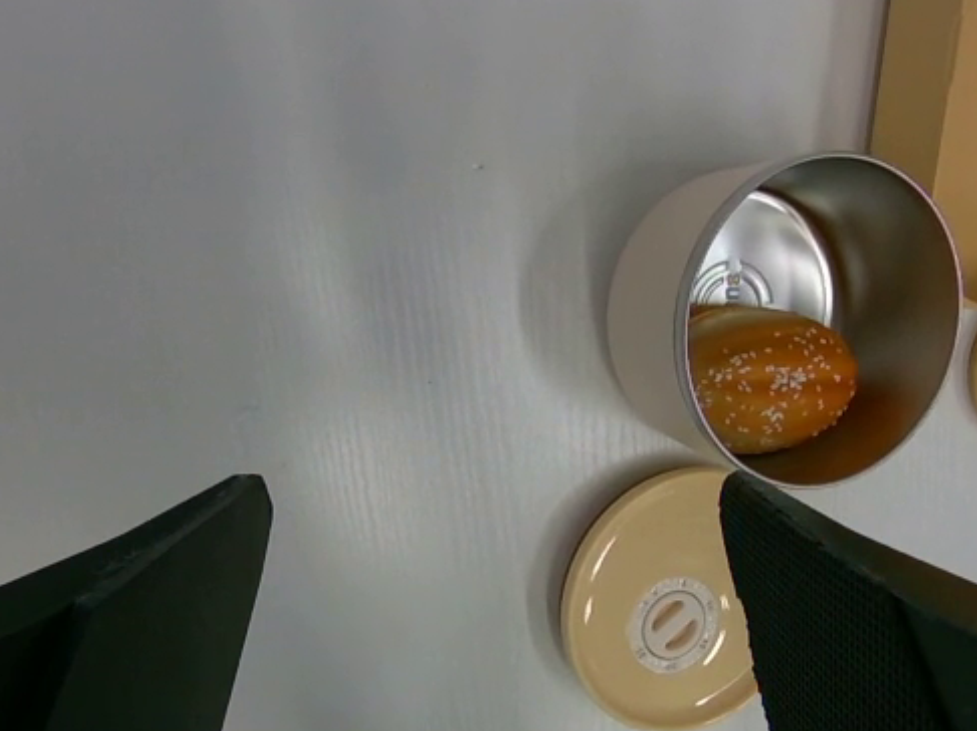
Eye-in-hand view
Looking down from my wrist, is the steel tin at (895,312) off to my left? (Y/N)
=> N.
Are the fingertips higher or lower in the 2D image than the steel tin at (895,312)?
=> Lower.
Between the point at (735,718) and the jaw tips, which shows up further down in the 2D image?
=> The point at (735,718).
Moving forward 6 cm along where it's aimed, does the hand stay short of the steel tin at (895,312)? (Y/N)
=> Y.
